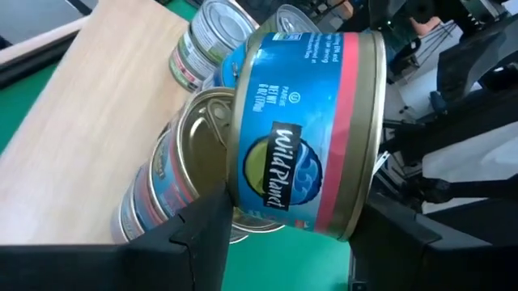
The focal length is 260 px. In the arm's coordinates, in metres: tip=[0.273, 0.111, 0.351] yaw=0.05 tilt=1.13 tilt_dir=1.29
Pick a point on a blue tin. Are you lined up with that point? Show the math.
Blue tin: pixel (303, 132)
Going straight down, the gripper lands at: (238, 224)
Error right in the image ≈ -0.020 m, after correcting for the viewing angle (in raw pixels, the point is right of the landing spot)
Error up in the image ≈ -0.001 m
Image right, in the arm's axes = (cos(yaw), sin(yaw)) = (cos(0.05), sin(0.05)) = (0.999, 0.050)
Image up, in the arm's axes = (-sin(yaw), cos(yaw)) = (-0.050, 0.999)
Move = error right × image right + error up × image up = -0.020 × (0.999, 0.050) + (-0.001) × (-0.050, 0.999) = (-0.020, -0.002) m
Goal = tip + move = (0.273, 0.111) + (-0.020, -0.002) = (0.253, 0.109) m
Distance to move = √((-0.020)² + (-0.002)²) = 0.02010 m
Lined up (within 0.02 m)? 0.02010 ≥ 0.02, so no
